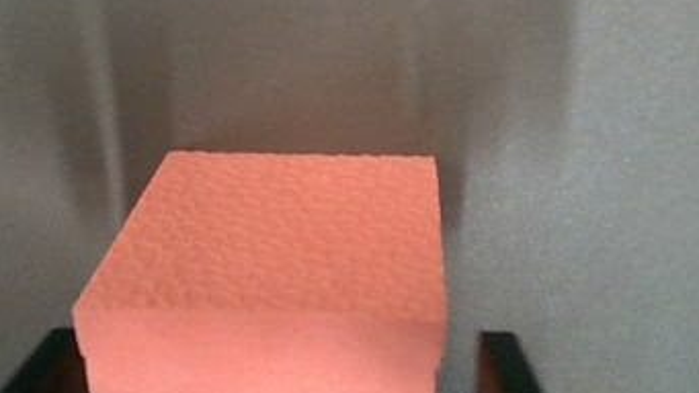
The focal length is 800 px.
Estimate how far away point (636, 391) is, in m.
0.193
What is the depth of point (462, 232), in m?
0.182
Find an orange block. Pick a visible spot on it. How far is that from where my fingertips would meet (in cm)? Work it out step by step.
Where the fingertips would meet: at (282, 388), depth ≈ 16.4 cm
Orange block: at (259, 316), depth ≈ 12.0 cm
Forward = object depth − fingertip depth = 12.0 − 16.4 = -4.4 cm
Right of the fingertips ≈ -0.1 cm
Down from the fingertips ≈ -2.8 cm
Total distance = √(forward² + right² + down²) = √((-4.4)² + (-0.1)² + (-2.8)²) = 5.2 cm
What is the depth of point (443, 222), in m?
0.182
